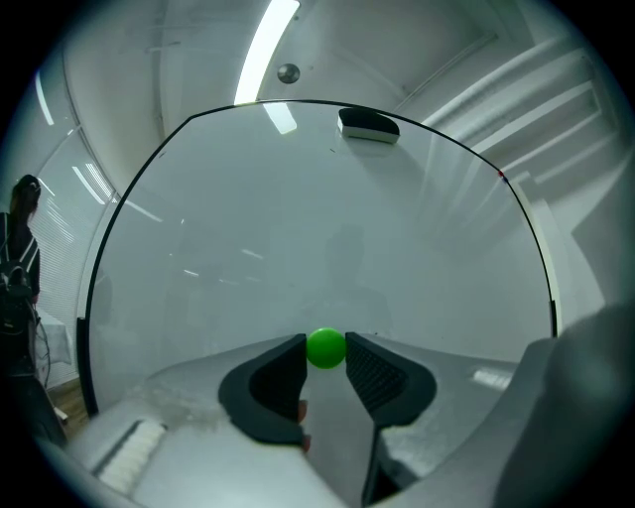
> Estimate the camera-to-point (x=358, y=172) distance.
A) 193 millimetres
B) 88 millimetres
A
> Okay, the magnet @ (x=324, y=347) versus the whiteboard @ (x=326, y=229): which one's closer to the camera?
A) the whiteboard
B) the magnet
B
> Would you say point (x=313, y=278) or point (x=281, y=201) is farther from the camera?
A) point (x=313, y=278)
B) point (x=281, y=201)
B
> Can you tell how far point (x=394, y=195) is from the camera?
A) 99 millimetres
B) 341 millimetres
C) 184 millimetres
C
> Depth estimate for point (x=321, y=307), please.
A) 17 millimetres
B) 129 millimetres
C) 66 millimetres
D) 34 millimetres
B
